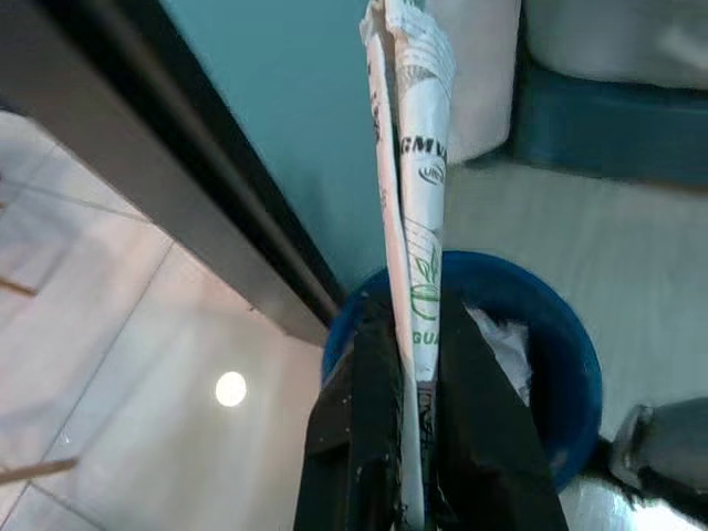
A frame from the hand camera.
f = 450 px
Tell me how far it is between the point at column 559, row 478 and the point at column 314, row 295. I need it in m. Return JSON.
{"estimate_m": 0.325}
checking depth order, the point at column 63, row 276 or the point at column 314, row 295 nearer the camera? Return JSON.
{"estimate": "point at column 314, row 295"}
What's the distance from my viewpoint to the point at column 574, row 267 in m? Return JSON.
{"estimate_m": 0.825}
Between the point at column 196, row 331 and the point at column 253, row 267, how far is it in m? Return JSON.
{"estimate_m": 0.503}
Guess how far the point at column 196, row 331 is from the lens. I need it in m. Return JSON.
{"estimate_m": 0.937}
What distance is the point at column 559, row 478 from the camera at in m? Return JSON.
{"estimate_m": 0.438}
How far into the scene is the point at column 176, row 69, counting from the camera in m? Return JSON.
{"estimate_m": 0.252}
